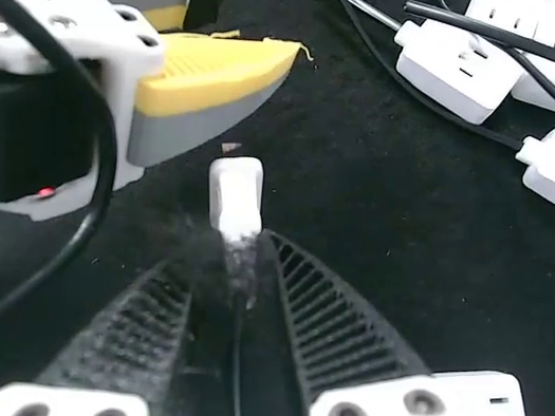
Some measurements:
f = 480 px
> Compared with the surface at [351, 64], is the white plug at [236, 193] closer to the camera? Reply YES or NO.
YES.
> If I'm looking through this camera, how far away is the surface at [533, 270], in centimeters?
21.0 centimeters.
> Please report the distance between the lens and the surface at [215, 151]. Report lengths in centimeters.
21.7 centimeters.
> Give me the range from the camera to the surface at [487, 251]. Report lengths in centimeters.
21.1 centimeters.
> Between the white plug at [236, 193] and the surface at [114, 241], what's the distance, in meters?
0.096 meters.
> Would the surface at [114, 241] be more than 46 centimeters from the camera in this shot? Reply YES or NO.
NO.
